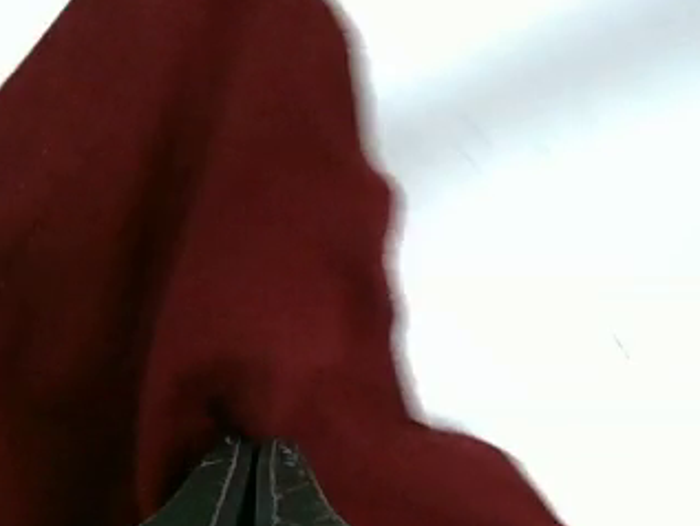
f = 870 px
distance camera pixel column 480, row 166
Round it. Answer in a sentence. Pixel column 480, row 166 appears at a camera distance of 19 cm.
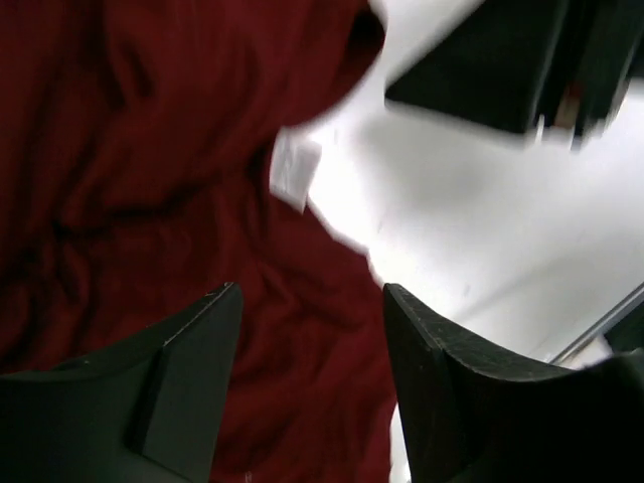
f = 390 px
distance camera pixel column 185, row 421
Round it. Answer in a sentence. Pixel column 185, row 421 appears at a camera distance of 9 cm.
